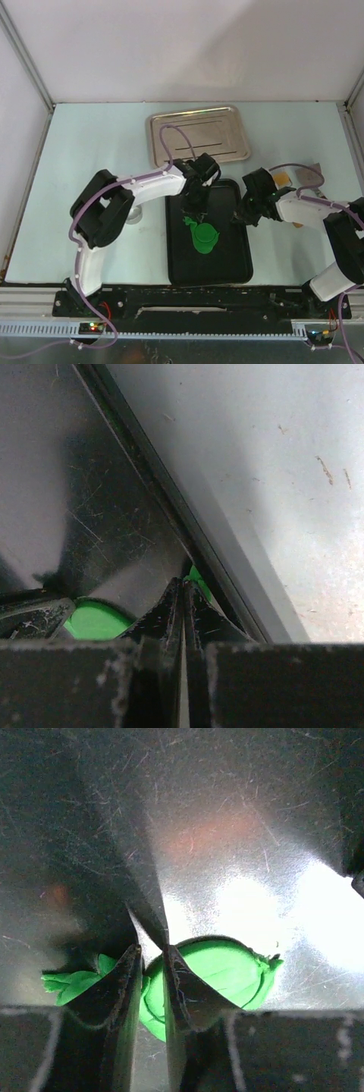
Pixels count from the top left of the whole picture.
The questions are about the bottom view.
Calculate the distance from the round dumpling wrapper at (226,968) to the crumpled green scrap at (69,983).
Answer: about 76 mm
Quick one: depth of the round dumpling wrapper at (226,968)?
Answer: about 166 mm
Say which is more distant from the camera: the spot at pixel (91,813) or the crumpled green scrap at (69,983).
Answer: the crumpled green scrap at (69,983)
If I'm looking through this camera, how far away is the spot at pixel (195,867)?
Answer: about 129 mm
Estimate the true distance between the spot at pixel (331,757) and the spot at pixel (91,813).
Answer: about 83 mm
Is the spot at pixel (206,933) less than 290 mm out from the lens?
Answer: yep
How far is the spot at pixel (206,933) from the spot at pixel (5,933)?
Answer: about 87 mm
